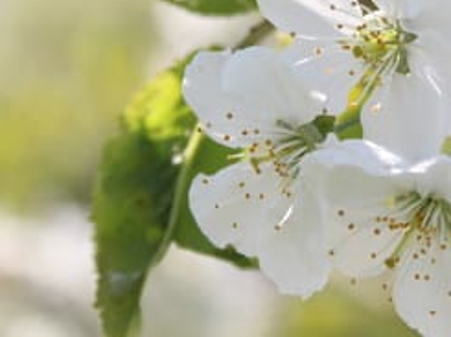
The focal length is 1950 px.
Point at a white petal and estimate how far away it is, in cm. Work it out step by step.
Position in the image: (356, 203)
Endpoints: (345, 142), (370, 275)
Size in the image = sqrt((370 - 345)**2 + (275 - 142)**2) = 135 px
Actual size ~ 1.7 cm
Depth = focal length * actual size / size in the image = 1950 * 1.7 / 135 = 24.6 cm
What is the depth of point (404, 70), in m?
0.249
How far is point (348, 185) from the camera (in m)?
0.241
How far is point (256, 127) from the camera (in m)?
0.252
